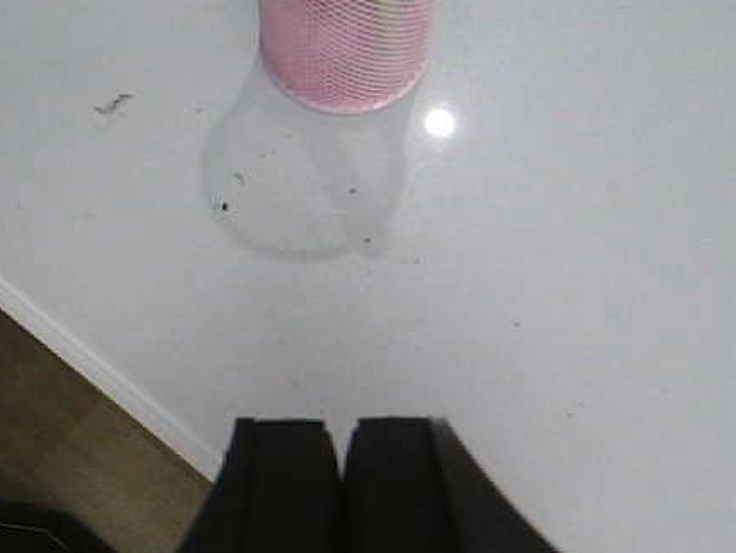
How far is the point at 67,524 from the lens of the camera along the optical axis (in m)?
1.03

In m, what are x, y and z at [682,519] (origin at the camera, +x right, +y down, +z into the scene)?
(0.119, 0.092, 0.329)

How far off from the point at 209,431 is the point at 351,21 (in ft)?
0.56

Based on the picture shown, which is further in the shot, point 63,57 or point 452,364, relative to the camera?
point 63,57

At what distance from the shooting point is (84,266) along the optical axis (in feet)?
1.15

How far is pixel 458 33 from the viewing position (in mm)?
409

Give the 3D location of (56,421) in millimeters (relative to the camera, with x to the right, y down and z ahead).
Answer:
(-405, 188, 1079)

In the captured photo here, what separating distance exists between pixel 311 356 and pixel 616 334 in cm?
12.7

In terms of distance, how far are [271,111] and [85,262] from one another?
0.11 meters

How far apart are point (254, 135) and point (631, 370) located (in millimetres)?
192

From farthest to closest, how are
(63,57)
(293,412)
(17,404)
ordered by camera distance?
(17,404)
(63,57)
(293,412)

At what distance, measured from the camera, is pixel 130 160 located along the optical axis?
0.37 metres

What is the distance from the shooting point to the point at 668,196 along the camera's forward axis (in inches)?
15.02

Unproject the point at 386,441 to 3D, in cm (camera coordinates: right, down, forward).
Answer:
(0.2, 2.2, 11.0)

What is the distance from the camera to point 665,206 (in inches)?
14.95

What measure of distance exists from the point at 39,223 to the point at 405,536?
12.12 inches

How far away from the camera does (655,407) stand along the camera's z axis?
345mm

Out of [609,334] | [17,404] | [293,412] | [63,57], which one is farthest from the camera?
[17,404]

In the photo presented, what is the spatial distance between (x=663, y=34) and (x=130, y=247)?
274 mm

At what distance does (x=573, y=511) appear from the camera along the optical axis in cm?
32.8

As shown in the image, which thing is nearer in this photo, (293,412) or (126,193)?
(293,412)

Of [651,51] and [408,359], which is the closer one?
[408,359]

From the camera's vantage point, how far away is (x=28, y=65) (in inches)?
15.26
